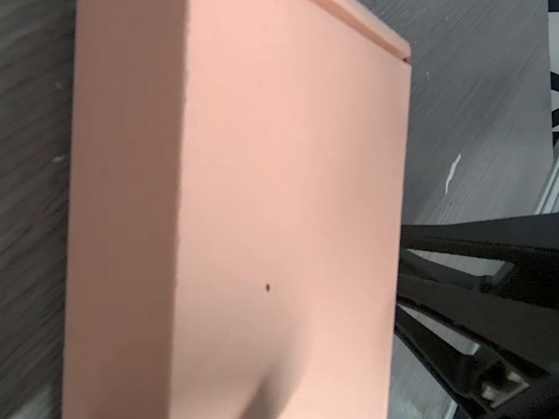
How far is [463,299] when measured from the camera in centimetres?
16.7

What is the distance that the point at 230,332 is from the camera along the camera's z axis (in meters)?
0.089

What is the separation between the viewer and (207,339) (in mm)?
84

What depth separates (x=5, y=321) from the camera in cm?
9.4

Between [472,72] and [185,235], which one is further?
[472,72]

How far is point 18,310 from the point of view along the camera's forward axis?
97 mm

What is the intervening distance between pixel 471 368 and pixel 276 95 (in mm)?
152

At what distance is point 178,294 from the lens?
77mm

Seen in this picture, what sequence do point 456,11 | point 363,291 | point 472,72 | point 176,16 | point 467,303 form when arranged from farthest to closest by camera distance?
point 472,72 > point 456,11 > point 467,303 > point 363,291 > point 176,16

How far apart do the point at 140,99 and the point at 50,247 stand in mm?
47

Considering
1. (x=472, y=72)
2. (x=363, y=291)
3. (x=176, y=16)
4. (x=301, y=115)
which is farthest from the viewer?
(x=472, y=72)

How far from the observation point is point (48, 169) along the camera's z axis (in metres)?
0.100

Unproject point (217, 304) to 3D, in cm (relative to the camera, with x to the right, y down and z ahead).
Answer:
(-1.3, 1.8, 8.6)

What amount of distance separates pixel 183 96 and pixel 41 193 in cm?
5.1

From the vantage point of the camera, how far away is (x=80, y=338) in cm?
9.4

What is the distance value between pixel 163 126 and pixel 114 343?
0.146ft

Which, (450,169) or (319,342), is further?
(450,169)

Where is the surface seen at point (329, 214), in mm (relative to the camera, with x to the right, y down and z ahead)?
(13, 1, 118)

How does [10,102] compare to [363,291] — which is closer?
[10,102]

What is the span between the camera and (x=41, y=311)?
0.332ft

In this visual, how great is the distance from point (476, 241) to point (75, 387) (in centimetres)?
15.6

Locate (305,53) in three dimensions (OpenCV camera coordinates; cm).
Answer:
(0.6, -3.5, 10.4)

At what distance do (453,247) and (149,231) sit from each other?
14.3cm
